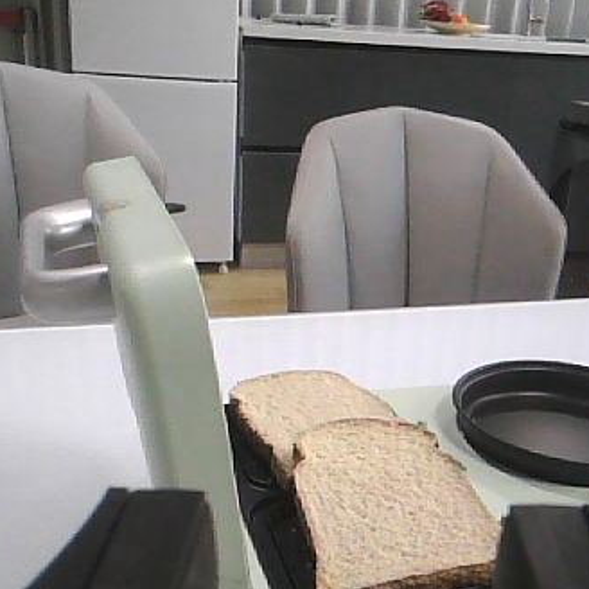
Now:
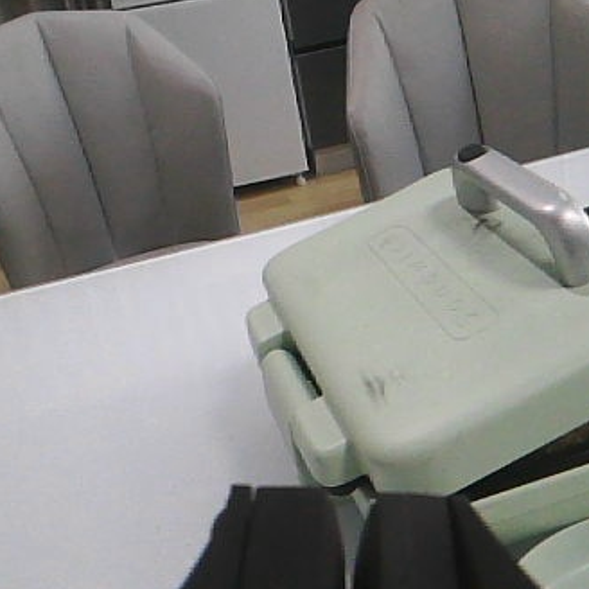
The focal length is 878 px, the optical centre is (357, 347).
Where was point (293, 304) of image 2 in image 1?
hidden
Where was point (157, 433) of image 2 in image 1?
[51, 505]
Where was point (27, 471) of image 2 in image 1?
out of view
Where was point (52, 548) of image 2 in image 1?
out of view
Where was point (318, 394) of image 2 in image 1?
hidden
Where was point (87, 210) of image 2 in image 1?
[7, 260]
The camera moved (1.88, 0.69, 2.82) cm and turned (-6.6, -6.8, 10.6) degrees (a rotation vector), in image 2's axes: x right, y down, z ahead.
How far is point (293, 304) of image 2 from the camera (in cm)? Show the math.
Same point in image 1: hidden, so can't triangulate
Depth ≈ 53.0 cm
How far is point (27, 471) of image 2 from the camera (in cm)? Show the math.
Same point in image 1: out of view, so can't triangulate
Depth ≈ 59.1 cm
